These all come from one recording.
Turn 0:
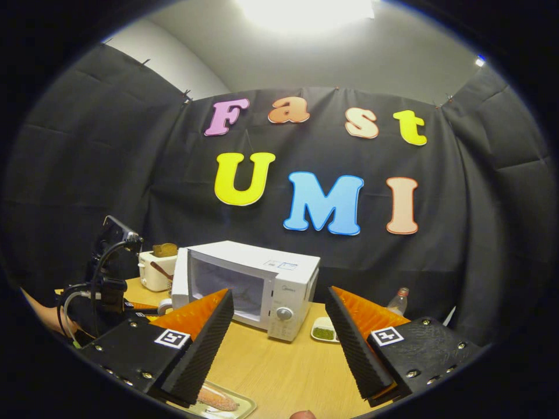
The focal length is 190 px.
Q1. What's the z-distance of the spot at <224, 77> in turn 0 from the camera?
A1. 2.00 metres

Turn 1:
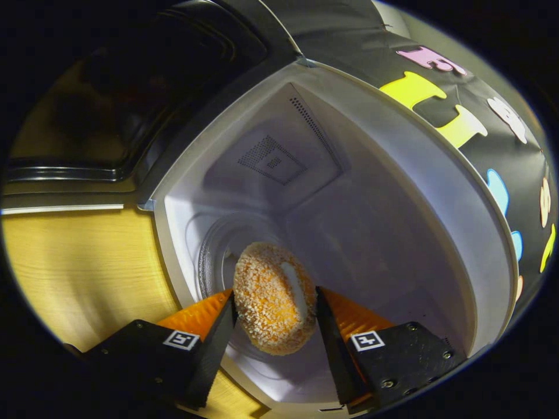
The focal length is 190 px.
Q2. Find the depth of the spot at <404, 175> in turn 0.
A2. 0.70 metres

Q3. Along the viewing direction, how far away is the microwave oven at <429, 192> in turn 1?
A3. 0.07 metres

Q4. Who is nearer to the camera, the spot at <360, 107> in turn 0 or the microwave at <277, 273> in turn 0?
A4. the microwave at <277, 273> in turn 0

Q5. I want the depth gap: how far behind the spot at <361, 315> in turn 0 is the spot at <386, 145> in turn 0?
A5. 0.66 metres

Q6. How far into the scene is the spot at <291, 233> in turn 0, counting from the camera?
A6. 0.84 metres

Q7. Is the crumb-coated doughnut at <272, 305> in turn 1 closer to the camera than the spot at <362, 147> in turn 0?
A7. yep

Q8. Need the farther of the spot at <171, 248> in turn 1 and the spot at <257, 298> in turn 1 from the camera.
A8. the spot at <171, 248> in turn 1

